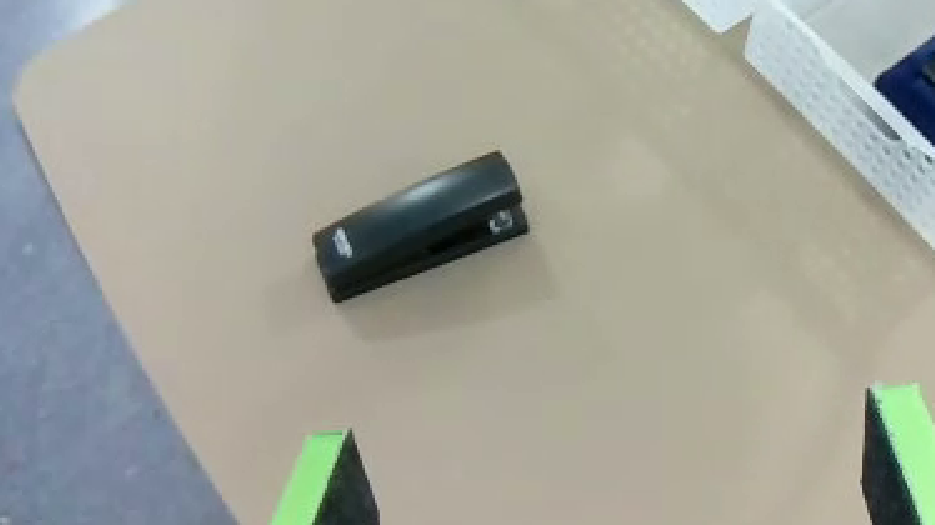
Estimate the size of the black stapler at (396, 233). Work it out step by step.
Physical span ≈ 11.4 cm
Endpoints: (318, 262), (517, 189)
Span in pixels = √((517 - 318)² + (262 - 189)²) = 212 px
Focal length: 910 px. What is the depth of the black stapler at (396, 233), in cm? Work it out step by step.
Depth = focal length · physical span / span in pixels = 910 · 11.4 / 212 = 48.9 cm
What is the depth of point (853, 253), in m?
0.541
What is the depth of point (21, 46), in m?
1.663
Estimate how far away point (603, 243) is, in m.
0.528
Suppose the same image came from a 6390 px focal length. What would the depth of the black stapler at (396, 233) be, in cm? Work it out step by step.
Depth = focal length · physical span / span in pixels = 6390 · 11.4 / 212 = 343.6 cm
